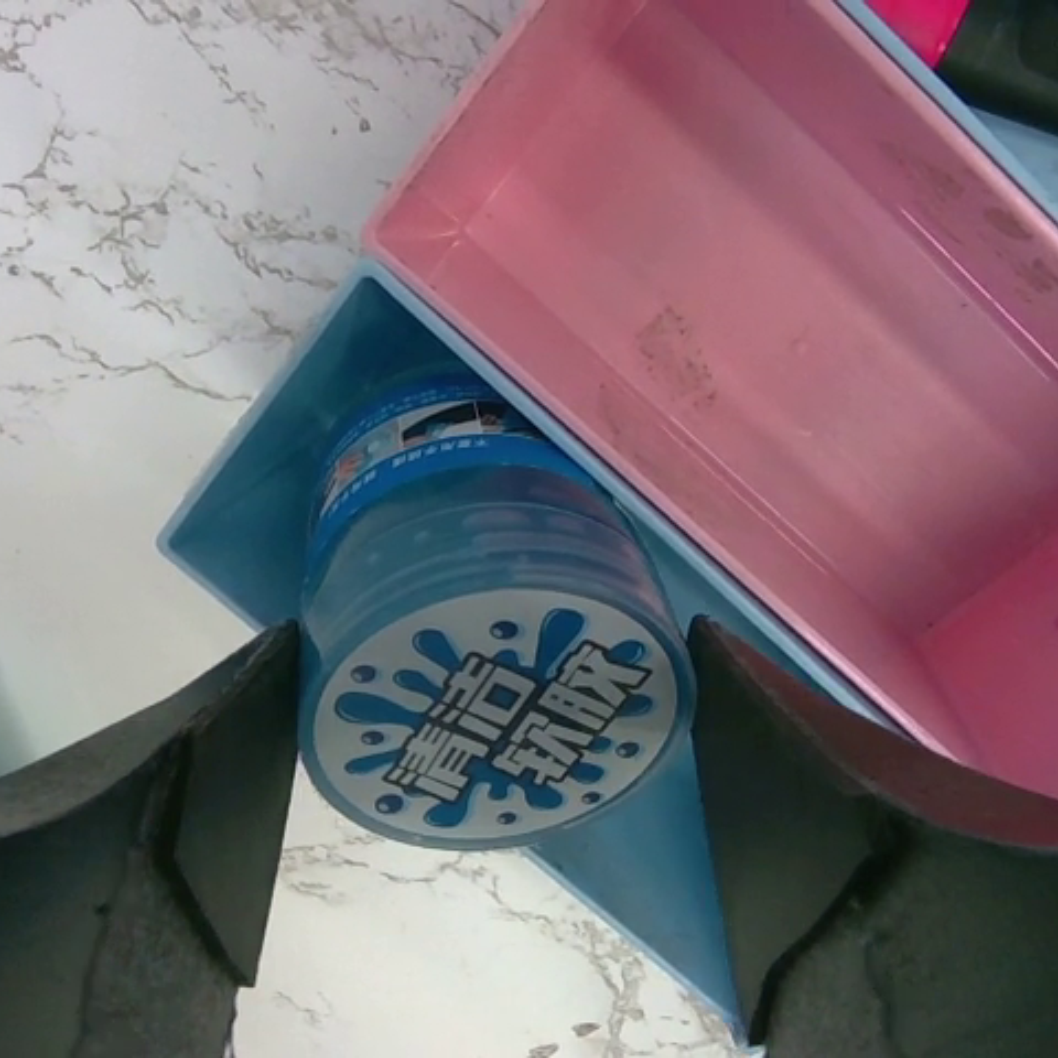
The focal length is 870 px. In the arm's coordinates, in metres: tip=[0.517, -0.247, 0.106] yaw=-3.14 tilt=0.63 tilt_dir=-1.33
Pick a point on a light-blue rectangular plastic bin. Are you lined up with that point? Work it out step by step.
Light-blue rectangular plastic bin: at (263, 508)
Where the gripper would land if lowered vertically: (496, 639)
Offset right in the picture: about -0.056 m
Offset up in the picture: about 0.014 m
Picture right, in the arm's axes = (cos(yaw), sin(yaw)) = (cos(-3.14), sin(-3.14)) = (-1.000, -0.002)
Picture up, in the arm's axes = (-sin(yaw), cos(yaw)) = (0.002, -1.000)
Move = offset right * picture right + offset up * picture up = -0.056 * (-1.000, -0.002) + 0.014 * (0.002, -1.000) = (0.056, -0.014) m
New position = tip + move = (0.517, -0.247) + (0.056, -0.014) = (0.573, -0.261) m
Distance to move = sqrt(0.056^2 + (-0.014)^2) = 0.058 m
Lined up (within 0.02 m)? 0.058 >= 0.02, so no
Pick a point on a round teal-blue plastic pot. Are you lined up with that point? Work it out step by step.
Round teal-blue plastic pot: at (472, 552)
Where the gripper would land if lowered vertically: (496, 639)
Offset right in the picture: about 0.002 m
Offset up in the picture: about 0.023 m
Picture right, in the arm's axes = (cos(yaw), sin(yaw)) = (cos(-3.14), sin(-3.14)) = (-1.000, -0.002)
Picture up, in the arm's axes = (-sin(yaw), cos(yaw)) = (0.002, -1.000)
Move = offset right * picture right + offset up * picture up = 0.002 * (-1.000, -0.002) + 0.023 * (0.002, -1.000) = (-0.002, -0.023) m
New position = tip + move = (0.517, -0.247) + (-0.002, -0.023) = (0.515, -0.270) m
Distance to move = sqrt((-0.002)^2 + (-0.023)^2) = 0.023 m
Lined up (within 0.02 m)? 0.023 >= 0.02, so no
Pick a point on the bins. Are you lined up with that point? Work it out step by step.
Bins: at (781, 331)
Where the gripper would land if lowered vertically: (496, 639)
Offset right in the picture: about 0.054 m
Offset up in the picture: about 0.048 m
Picture right, in the arm's axes = (cos(yaw), sin(yaw)) = (cos(-3.14), sin(-3.14)) = (-1.000, -0.002)
Picture up, in the arm's axes = (-sin(yaw), cos(yaw)) = (0.002, -1.000)
Move = offset right * picture right + offset up * picture up = 0.054 * (-1.000, -0.002) + 0.048 * (0.002, -1.000) = (-0.054, -0.048) m
New position = tip + move = (0.517, -0.247) + (-0.054, -0.048) = (0.463, -0.295) m
Distance to move = sqrt((-0.054)^2 + (-0.048)^2) = 0.072 m
Lined up (within 0.02 m)? 0.072 >= 0.02, so no
